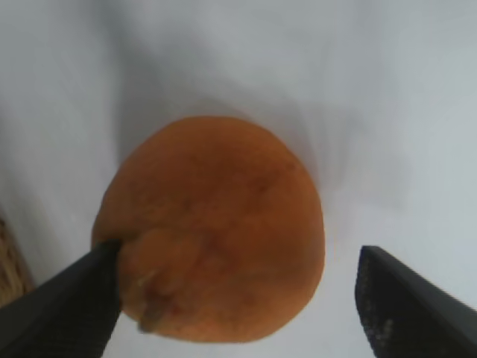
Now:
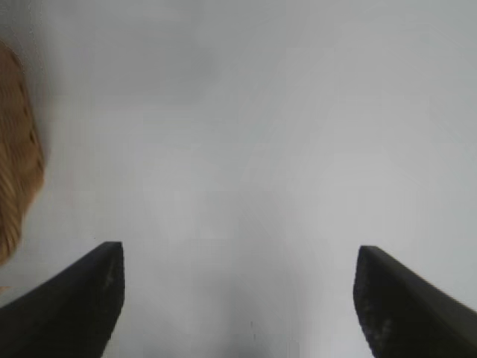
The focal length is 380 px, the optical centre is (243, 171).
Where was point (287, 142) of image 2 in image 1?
out of view
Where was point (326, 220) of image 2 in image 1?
out of view
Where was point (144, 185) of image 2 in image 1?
out of view
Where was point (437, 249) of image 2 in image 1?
out of view
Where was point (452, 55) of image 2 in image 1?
out of view
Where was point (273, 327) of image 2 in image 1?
out of view
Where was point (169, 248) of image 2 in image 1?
out of view
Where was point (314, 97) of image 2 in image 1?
out of view
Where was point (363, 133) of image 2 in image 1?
out of view
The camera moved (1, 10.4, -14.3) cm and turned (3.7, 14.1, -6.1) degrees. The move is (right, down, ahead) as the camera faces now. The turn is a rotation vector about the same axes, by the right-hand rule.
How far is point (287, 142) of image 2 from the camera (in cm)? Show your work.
Match in image 1: out of view, so can't triangulate
Estimated depth: about 31.6 cm
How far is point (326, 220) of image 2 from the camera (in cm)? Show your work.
Match in image 1: out of view, so can't triangulate
Estimated depth: about 33.3 cm
